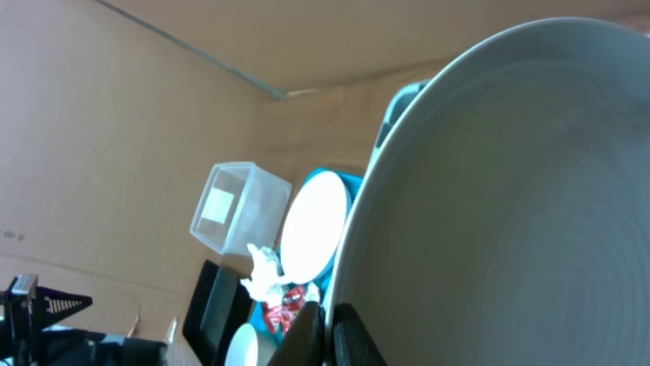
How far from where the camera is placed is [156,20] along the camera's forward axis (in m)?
0.91

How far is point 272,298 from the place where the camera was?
2.043 feet

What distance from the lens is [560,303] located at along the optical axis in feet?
0.45

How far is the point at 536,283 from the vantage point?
13.4 centimetres

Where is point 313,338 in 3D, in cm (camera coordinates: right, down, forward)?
(-0.2, 2.9, 7.2)

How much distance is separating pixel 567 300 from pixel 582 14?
324mm

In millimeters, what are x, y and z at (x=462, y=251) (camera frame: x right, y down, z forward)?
(45, 22, 125)

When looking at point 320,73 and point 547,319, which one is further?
point 320,73

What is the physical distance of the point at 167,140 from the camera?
1051 mm

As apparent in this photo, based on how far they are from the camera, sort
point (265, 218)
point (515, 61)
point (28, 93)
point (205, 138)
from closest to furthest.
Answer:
point (515, 61) < point (265, 218) < point (28, 93) < point (205, 138)

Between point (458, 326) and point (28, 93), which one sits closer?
point (458, 326)

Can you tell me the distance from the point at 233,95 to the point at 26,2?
50.6 cm

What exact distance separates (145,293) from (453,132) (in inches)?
45.36

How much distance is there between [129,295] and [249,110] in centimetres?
63.0

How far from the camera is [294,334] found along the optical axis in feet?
0.24

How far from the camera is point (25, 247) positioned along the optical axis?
2.974 feet

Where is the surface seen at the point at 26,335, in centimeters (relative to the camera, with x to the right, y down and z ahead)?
(-44.0, 22.5, 55.9)

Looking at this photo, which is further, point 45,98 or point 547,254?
point 45,98

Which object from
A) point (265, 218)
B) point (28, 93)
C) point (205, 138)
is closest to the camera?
point (265, 218)

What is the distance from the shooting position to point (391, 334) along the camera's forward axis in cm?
11.5

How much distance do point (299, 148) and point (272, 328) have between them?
39.0cm

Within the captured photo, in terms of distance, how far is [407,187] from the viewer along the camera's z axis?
4.59 inches

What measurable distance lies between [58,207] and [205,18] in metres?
0.60
